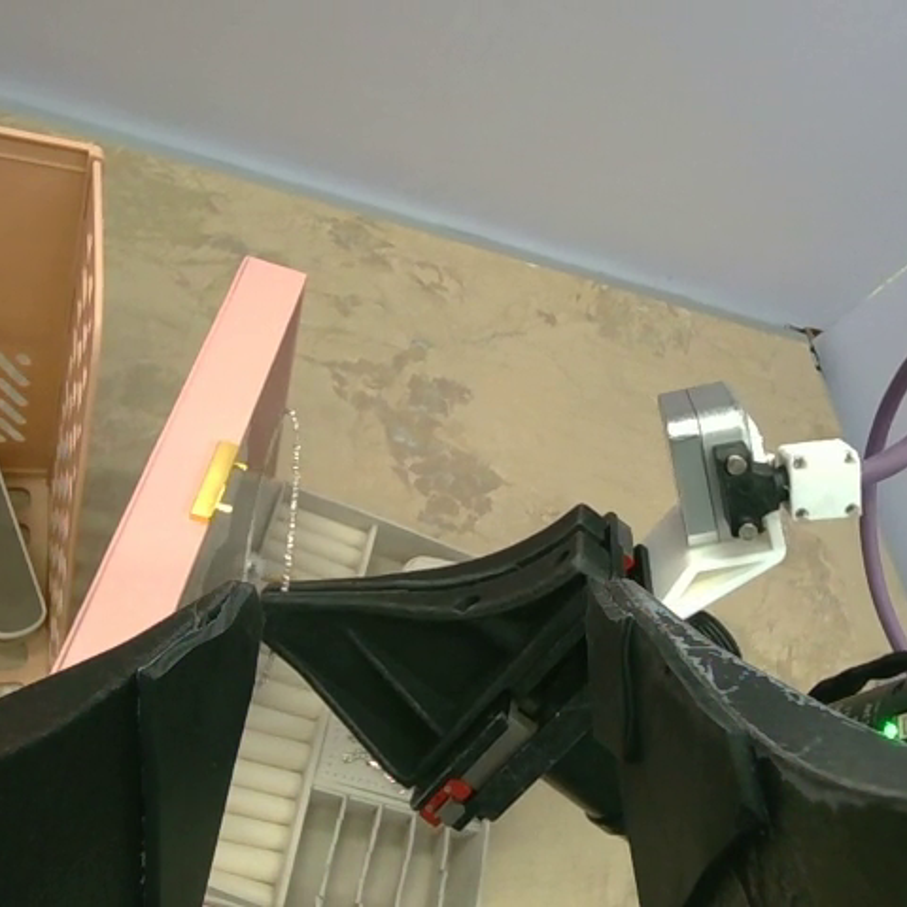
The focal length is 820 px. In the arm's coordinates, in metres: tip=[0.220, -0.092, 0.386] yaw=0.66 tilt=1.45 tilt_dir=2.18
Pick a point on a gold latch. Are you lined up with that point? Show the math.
Gold latch: pixel (206, 505)
Spot straight below the gripper: (143, 871)
Gap right in the image ≈ -0.031 m (as if seen from straight overhead; perspective puts the point's pixel right of the landing spot)
Gap up in the image ≈ 0.080 m
Image right, in the arm's axes = (cos(yaw), sin(yaw)) = (cos(0.66), sin(0.66)) = (0.790, 0.613)
Image up, in the arm's axes = (-sin(yaw), cos(yaw)) = (-0.613, 0.790)
Move = gap right × image right + gap up × image up = -0.031 × (0.790, 0.613) + 0.080 × (-0.613, 0.790) = (-0.074, 0.044) m
Target = tip + move = (0.220, -0.092) + (-0.074, 0.044) = (0.146, -0.048) m
Length of the move = √((-0.074)² + 0.044²) = 0.086 m
Lined up (within 0.02 m)? 0.086 ≥ 0.02, so no
